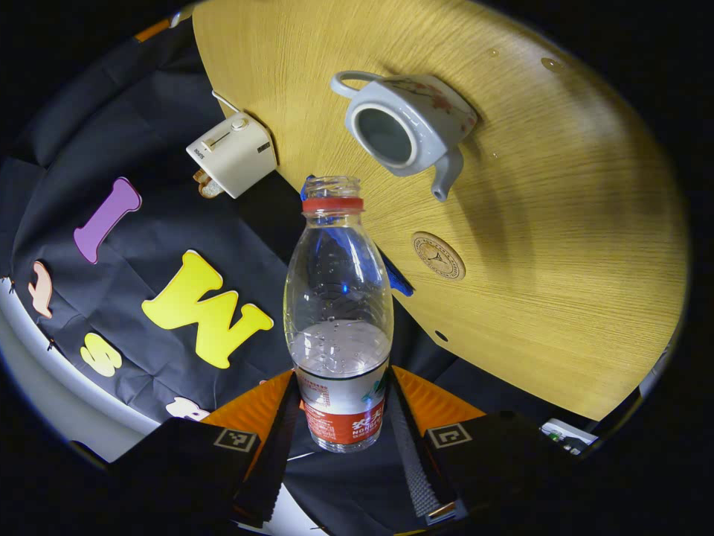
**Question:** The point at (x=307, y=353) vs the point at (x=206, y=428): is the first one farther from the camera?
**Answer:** Yes.

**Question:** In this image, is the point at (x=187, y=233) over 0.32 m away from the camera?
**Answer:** Yes.

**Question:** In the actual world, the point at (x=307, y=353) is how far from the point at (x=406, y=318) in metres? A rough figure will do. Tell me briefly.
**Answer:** The point at (x=406, y=318) lies at a distance from the point at (x=307, y=353) of about 0.60 m.

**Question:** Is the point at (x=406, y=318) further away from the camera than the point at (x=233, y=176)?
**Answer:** Yes.

